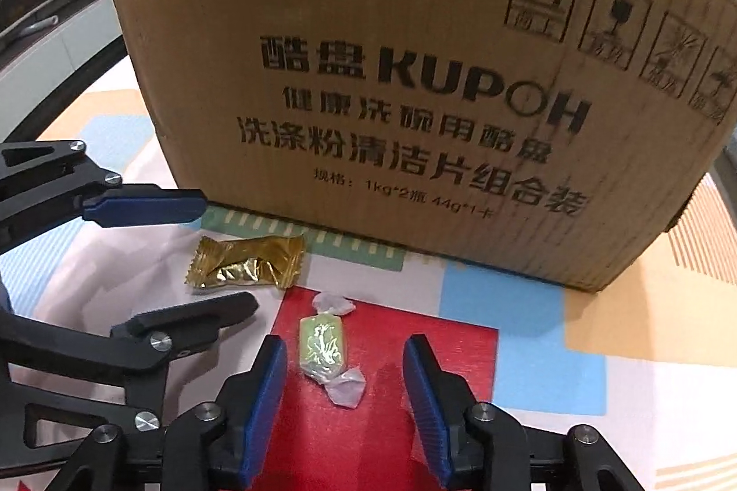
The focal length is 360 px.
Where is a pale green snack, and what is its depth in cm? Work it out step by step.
Position in the image: (321, 344)
Opposite edges: (318, 314), (325, 382)
Span in the image = sqrt((325 - 318)^2 + (382 - 314)^2) = 68 px
True span: about 2.6 cm
Distance = focal length * true span / span in the image = 360 * 2.6 / 68 = 13.8 cm
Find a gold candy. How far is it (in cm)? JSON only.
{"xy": [269, 260], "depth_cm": 15.3}
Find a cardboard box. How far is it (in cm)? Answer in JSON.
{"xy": [431, 58], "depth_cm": 8.7}
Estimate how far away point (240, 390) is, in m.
0.085
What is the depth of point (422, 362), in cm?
9.8
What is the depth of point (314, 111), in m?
0.113
